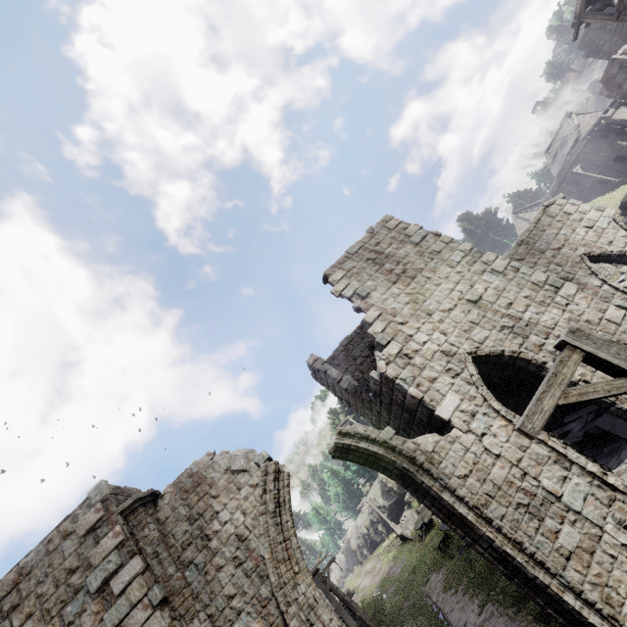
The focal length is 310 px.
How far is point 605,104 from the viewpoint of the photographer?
2660 inches

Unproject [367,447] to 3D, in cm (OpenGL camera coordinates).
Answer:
(136, -335, -786)

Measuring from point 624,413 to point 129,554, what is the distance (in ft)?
39.5

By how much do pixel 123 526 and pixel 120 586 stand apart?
1.15 m

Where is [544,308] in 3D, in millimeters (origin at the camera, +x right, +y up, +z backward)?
(6928, 162, -9414)

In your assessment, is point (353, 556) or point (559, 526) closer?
point (559, 526)

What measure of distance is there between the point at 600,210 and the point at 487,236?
53361 mm

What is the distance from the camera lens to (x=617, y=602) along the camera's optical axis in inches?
227

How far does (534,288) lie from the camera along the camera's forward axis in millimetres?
9867

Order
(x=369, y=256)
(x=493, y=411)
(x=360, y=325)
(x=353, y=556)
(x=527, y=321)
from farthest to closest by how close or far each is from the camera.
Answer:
(x=353, y=556) > (x=360, y=325) > (x=369, y=256) > (x=527, y=321) > (x=493, y=411)

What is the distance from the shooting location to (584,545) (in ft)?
20.6

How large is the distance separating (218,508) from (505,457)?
275 inches

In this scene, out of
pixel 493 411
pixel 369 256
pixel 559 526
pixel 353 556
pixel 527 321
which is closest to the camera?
pixel 559 526

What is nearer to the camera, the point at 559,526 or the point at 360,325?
the point at 559,526

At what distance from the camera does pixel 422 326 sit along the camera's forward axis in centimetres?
973

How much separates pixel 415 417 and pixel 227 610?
6522 mm

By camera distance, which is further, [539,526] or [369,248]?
[369,248]

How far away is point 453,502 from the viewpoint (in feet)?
22.7

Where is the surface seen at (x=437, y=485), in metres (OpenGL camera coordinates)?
(2.83, -3.93, -7.16)

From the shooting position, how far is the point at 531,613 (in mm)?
8531

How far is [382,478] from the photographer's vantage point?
122ft

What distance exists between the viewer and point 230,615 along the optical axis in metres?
6.51

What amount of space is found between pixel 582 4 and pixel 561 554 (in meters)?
24.6
